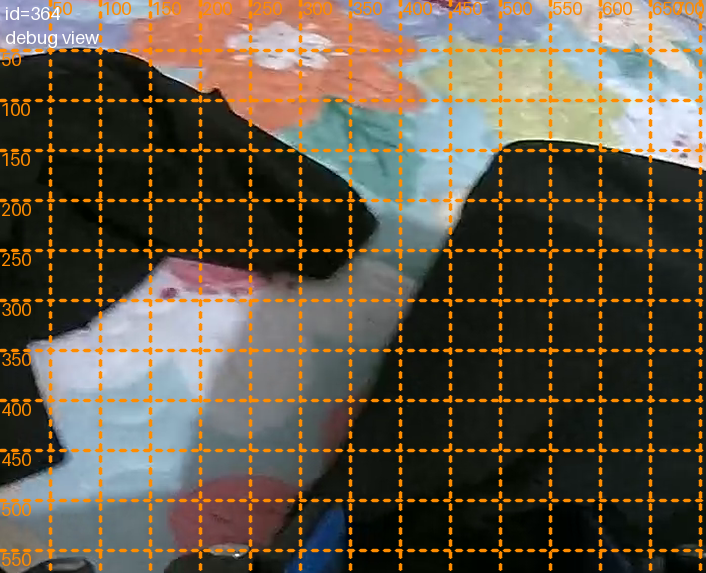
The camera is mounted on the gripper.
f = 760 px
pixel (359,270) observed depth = 10.6 inches
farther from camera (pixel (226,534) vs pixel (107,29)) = Pixel (107,29)
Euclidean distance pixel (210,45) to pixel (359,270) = 6.8 inches
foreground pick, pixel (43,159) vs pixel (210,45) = Pixel (43,159)
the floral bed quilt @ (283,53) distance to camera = 15.0 inches
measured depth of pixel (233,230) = 10.2 inches
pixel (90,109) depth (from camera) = 10.3 inches
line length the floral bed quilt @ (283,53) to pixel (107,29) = 3.6 inches
